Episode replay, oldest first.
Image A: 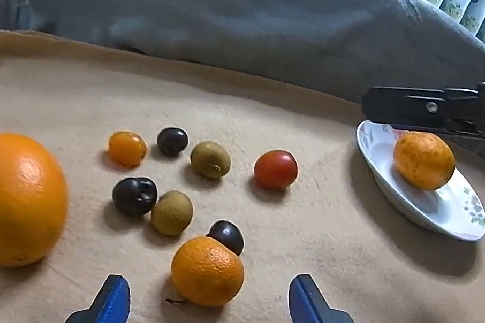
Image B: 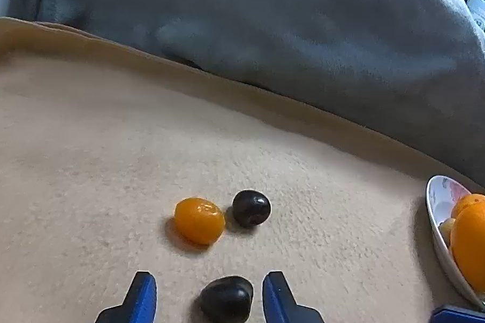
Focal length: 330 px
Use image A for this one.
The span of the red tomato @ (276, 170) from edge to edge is 3.4 cm.
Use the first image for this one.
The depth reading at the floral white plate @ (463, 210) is 28.7 cm.
